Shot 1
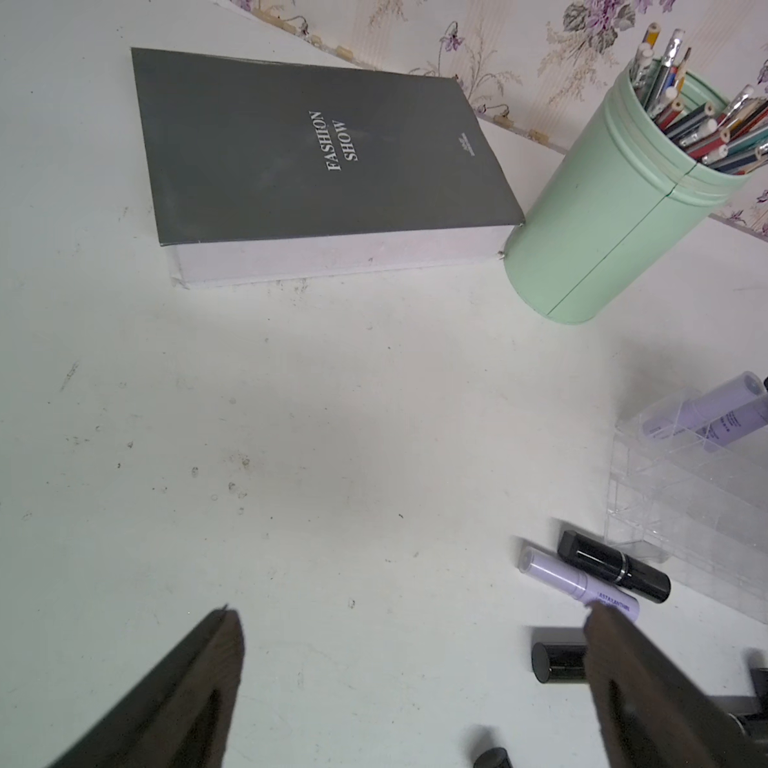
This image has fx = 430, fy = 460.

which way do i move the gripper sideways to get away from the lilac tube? Left
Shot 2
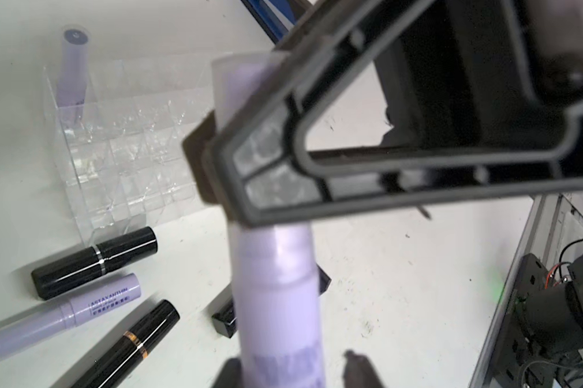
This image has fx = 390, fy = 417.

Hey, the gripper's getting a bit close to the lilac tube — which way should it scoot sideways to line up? Left
